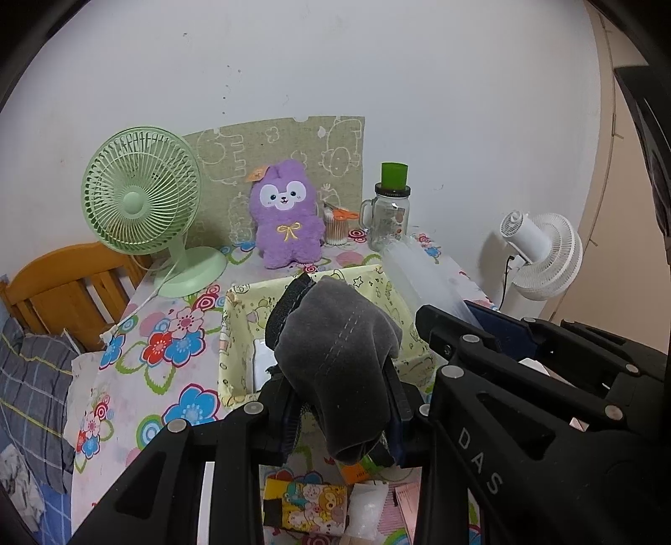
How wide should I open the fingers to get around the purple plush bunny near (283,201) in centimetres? About 12 centimeters, judging by the image.
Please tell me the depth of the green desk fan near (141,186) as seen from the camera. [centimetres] Depth: 26 centimeters.
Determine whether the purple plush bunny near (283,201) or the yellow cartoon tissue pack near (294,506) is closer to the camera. The yellow cartoon tissue pack sits closer.
